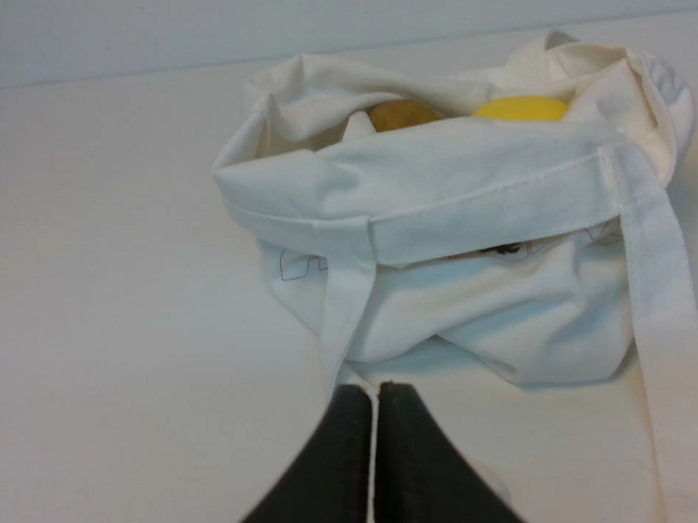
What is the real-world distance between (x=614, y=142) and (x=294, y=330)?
0.167 metres

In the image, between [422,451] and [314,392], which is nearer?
[422,451]

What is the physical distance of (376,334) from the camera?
27.9 centimetres

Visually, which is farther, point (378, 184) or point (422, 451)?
point (378, 184)

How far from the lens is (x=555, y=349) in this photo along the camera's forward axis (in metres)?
0.262

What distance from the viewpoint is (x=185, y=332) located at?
0.331 meters

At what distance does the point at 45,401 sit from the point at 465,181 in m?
0.217

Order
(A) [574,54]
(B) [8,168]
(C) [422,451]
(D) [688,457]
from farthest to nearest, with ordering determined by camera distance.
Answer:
(B) [8,168]
(A) [574,54]
(D) [688,457]
(C) [422,451]

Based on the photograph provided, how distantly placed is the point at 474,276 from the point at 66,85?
0.437m

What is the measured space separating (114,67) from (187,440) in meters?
0.388

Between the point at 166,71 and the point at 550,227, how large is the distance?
403mm

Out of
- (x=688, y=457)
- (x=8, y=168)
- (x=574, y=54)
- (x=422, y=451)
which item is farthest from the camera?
(x=8, y=168)

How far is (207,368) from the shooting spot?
1.021ft

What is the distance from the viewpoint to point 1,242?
0.406m

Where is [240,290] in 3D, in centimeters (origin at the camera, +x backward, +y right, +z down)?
(-34.9, -5.8, 1.5)

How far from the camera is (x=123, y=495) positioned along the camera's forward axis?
26.6cm

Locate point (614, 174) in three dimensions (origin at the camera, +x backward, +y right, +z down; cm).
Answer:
(-25.0, 10.1, -3.3)

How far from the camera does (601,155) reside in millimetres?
248

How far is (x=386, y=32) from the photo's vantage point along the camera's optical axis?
1.785ft

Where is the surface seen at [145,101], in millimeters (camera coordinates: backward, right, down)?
(-523, -160, -126)

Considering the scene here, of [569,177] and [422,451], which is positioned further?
[569,177]

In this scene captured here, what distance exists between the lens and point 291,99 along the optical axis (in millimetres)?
343

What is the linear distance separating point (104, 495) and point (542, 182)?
213 mm
